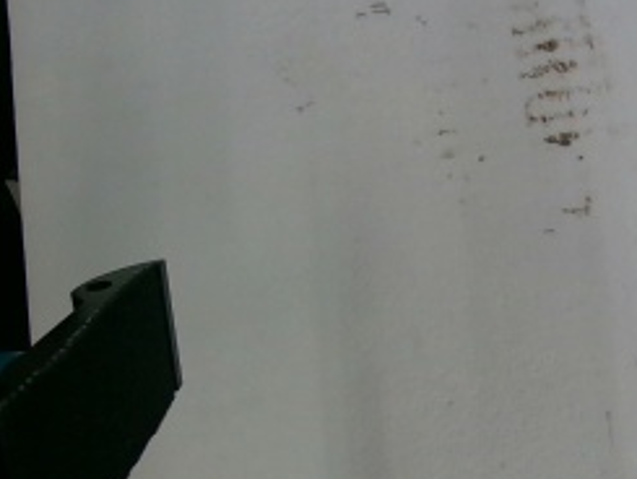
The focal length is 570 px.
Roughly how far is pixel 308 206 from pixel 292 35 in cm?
7.9

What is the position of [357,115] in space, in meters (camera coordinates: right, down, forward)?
(0.018, -0.055, 0.253)

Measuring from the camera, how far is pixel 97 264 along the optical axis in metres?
0.25

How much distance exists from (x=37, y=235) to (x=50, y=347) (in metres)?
0.20

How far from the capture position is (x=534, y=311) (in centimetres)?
24.0

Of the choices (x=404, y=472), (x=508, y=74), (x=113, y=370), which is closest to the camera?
(x=113, y=370)

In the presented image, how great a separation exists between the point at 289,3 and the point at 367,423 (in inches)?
7.43

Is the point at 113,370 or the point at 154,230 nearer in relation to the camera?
the point at 113,370

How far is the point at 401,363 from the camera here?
0.24 m

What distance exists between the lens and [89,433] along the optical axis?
0.08m

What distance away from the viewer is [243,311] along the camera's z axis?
243 millimetres

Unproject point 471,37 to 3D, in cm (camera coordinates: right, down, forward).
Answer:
(7.1, -9.4, 25.7)

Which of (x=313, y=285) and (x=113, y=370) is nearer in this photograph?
(x=113, y=370)

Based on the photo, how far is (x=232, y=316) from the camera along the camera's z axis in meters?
0.24

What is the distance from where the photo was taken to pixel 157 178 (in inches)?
9.88

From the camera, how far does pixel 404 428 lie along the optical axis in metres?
0.23

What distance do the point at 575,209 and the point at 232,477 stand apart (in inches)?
7.41

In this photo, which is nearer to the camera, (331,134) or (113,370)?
(113,370)

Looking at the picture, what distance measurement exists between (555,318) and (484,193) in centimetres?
6.3

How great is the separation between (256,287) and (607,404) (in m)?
0.16

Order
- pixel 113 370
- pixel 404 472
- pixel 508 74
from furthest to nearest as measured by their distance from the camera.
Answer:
1. pixel 508 74
2. pixel 404 472
3. pixel 113 370

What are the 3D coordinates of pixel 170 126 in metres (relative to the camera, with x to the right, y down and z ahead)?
(-0.063, -0.049, 0.254)

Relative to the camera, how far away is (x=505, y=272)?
0.795 ft
